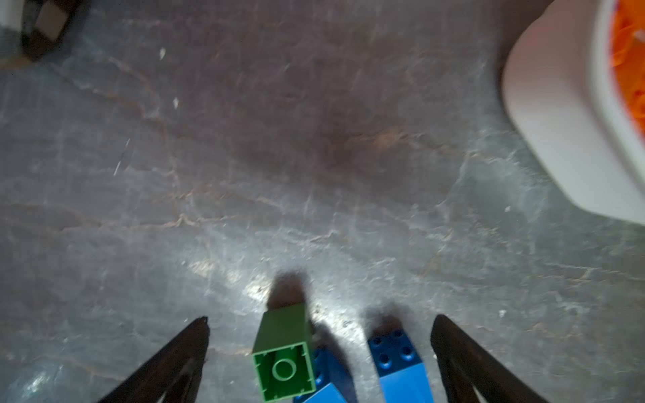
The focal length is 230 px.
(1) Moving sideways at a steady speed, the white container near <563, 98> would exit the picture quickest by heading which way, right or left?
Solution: right
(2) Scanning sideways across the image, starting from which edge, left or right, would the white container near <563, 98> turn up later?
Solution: left
